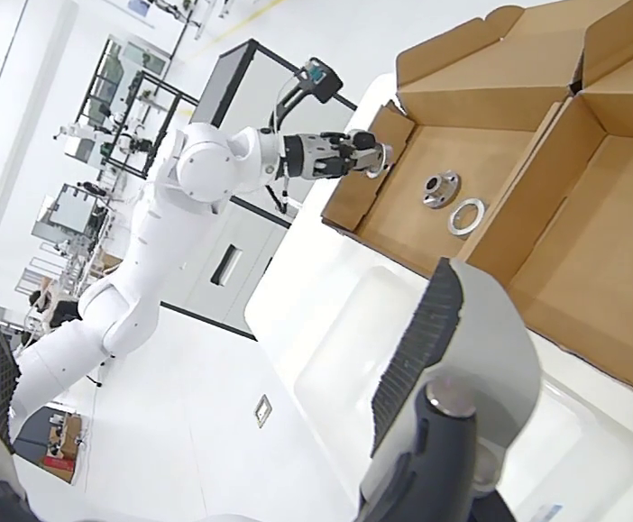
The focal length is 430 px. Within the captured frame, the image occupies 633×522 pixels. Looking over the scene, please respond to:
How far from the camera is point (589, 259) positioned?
454mm

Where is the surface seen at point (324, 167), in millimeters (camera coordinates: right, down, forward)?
(2, -125, 600)

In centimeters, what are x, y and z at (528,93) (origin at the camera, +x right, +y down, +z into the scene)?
(22.6, -18.2, 52.2)

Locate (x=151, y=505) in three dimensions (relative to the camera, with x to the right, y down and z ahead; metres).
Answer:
(-1.262, 1.875, 3.016)

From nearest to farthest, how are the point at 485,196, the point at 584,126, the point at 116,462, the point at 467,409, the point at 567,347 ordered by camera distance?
the point at 467,409
the point at 567,347
the point at 584,126
the point at 485,196
the point at 116,462

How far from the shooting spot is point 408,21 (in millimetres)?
2531

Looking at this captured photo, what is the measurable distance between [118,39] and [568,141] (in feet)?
20.353

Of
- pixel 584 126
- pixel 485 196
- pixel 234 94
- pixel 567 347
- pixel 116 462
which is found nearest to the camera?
pixel 567 347

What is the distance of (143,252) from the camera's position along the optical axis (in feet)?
1.779

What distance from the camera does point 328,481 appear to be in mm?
1848

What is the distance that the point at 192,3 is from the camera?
519.1 cm

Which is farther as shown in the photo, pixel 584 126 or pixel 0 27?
pixel 0 27

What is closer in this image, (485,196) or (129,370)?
(485,196)

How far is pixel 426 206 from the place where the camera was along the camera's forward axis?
2.189ft

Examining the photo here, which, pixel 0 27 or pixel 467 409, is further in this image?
pixel 0 27

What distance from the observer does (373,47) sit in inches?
107.95

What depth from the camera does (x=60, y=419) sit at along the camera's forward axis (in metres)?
4.398

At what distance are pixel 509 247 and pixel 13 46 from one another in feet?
21.002

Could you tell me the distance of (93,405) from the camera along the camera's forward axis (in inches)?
198.02

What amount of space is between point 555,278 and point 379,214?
32.0cm

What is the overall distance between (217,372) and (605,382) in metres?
3.059

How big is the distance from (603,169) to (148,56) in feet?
20.052

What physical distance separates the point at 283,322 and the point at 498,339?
81.5cm
